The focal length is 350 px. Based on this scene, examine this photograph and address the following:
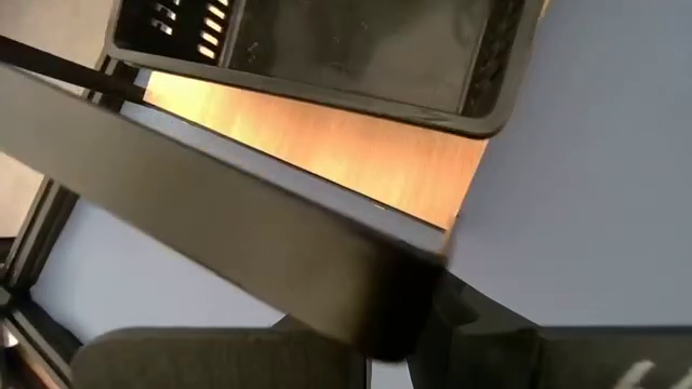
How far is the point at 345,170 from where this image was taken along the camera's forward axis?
0.178 metres

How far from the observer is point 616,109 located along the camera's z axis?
18.1 cm

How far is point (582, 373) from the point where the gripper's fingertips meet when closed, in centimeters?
7.5

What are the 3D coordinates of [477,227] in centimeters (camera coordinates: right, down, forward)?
(7.3, 1.7, 19.7)

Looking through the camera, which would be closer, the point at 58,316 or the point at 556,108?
the point at 556,108

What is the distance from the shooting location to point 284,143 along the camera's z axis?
0.188m

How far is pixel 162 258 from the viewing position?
0.859 ft

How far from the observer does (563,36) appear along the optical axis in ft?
0.625

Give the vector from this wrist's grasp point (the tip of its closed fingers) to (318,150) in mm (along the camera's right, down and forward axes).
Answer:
(-26, -44, 73)

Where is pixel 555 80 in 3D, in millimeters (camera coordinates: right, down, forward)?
(113, -64, 190)

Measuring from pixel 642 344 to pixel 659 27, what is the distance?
0.718 ft

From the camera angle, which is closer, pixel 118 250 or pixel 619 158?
pixel 619 158

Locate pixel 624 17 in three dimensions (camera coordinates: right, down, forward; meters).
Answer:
(0.145, -0.095, 0.182)

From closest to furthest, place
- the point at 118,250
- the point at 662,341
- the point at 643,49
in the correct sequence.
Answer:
1. the point at 662,341
2. the point at 643,49
3. the point at 118,250

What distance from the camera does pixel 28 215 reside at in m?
0.289

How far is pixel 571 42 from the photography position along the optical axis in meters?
0.189

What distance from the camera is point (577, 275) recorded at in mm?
181

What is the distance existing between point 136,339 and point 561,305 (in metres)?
0.203

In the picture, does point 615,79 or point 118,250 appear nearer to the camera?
point 615,79

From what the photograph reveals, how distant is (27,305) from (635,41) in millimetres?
475

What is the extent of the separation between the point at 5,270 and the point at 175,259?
16.9 cm

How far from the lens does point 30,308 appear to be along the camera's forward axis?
0.296 metres

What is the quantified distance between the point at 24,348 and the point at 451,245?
34.3 centimetres

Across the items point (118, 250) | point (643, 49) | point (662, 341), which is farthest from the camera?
point (118, 250)

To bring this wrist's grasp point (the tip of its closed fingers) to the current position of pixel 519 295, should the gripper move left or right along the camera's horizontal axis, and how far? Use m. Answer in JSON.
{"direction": "right", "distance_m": 0.082}

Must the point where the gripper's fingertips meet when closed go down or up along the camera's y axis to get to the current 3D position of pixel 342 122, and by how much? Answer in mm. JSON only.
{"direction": "up", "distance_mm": 58}
